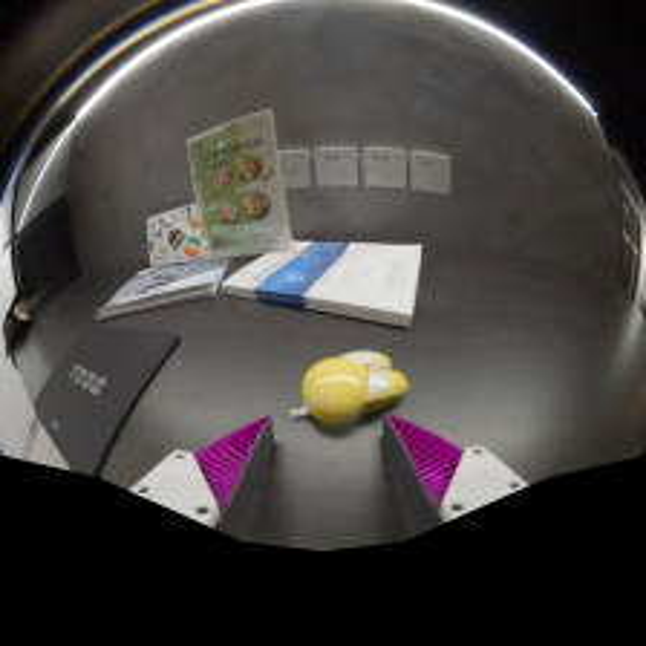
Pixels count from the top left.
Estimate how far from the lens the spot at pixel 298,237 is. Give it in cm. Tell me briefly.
The estimated depth of the spot at pixel 298,237 from the camera is 56.6cm.

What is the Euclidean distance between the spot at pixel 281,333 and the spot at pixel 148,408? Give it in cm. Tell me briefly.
The estimated distance from the spot at pixel 148,408 to the spot at pixel 281,333 is 18.6cm.

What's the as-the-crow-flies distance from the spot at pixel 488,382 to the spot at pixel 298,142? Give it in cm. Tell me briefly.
Going straight from the spot at pixel 488,382 to the spot at pixel 298,142 covers 55.4cm.

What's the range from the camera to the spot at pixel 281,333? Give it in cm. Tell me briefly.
The spot at pixel 281,333 sits 31.1cm from the camera.

